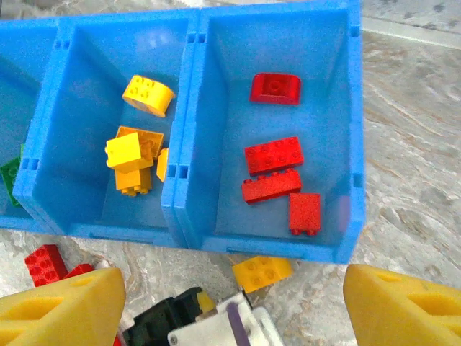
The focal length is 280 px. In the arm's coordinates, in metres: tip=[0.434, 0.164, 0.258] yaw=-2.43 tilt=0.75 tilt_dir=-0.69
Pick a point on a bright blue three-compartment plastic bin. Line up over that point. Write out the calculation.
Bright blue three-compartment plastic bin: at (68, 68)
Spot straight below the gripper: (266, 265)
Error right in the image ≈ -0.197 m
Error up in the image ≈ 0.205 m
Image right, in the arm's axes = (cos(yaw), sin(yaw)) = (cos(-2.43), sin(-2.43)) = (-0.757, -0.653)
Image up, in the arm's axes = (-sin(yaw), cos(yaw)) = (0.653, -0.757)
Move = error right · image right + error up · image up = -0.197 · (-0.757, -0.653) + 0.205 · (0.653, -0.757) = (0.283, -0.027) m
Goal = tip + move = (0.434, 0.164) + (0.283, -0.027) = (0.717, 0.137) m
Length of the move = √(0.283² + (-0.027)²) = 0.284 m
Lined up already (within 0.02 m)? 0.284 ≥ 0.02, so no
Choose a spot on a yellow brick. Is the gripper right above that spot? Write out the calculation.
Yellow brick: at (258, 272)
Spot straight below the gripper: (266, 265)
Error right in the image ≈ -0.010 m
Error up in the image ≈ -0.007 m
Image right, in the arm's axes = (cos(yaw), sin(yaw)) = (cos(-2.43), sin(-2.43)) = (-0.757, -0.653)
Image up, in the arm's axes = (-sin(yaw), cos(yaw)) = (0.653, -0.757)
Move = error right · image right + error up · image up = -0.010 · (-0.757, -0.653) + (-0.007) · (0.653, -0.757) = (0.003, 0.012) m
Goal = tip + move = (0.434, 0.164) + (0.003, 0.012) = (0.437, 0.176) m
Length of the move = √(0.003² + 0.012²) = 0.012 m
Lined up (within 0.02 m)? 0.012 < 0.02, so yes
